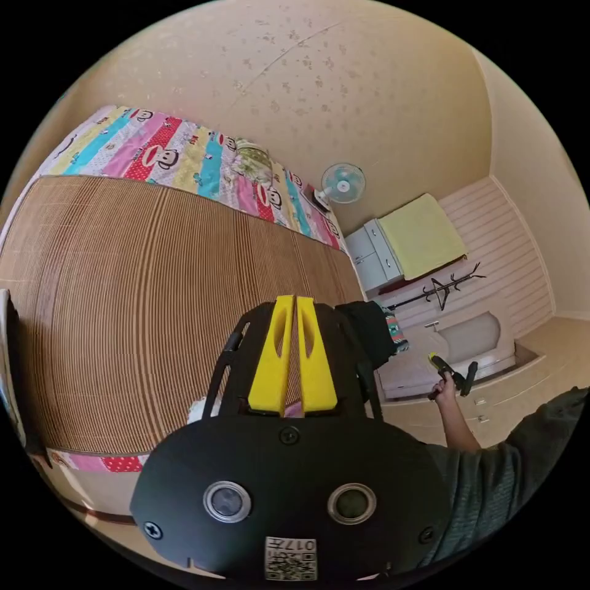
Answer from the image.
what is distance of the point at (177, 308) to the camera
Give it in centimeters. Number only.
38.1

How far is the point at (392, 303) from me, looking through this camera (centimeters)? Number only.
223.3

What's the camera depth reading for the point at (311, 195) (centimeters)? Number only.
126.7

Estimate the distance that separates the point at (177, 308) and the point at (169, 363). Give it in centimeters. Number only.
13.9

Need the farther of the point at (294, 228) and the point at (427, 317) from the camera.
point at (427, 317)

